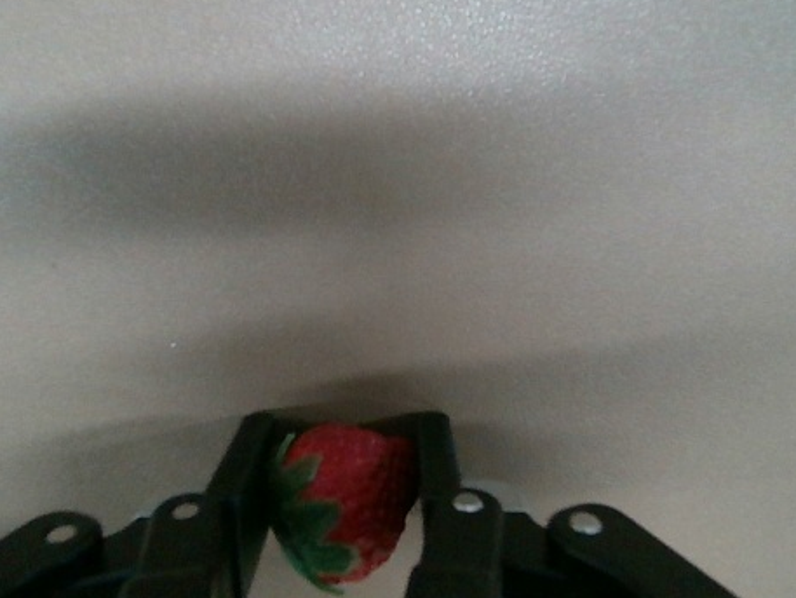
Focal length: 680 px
Tell me the width of the red strawberry at (342,480) in the real world.
It's about 0.03 meters across.
How much distance separates the camera from the red strawberry at (342,480)?
Approximately 0.14 meters.
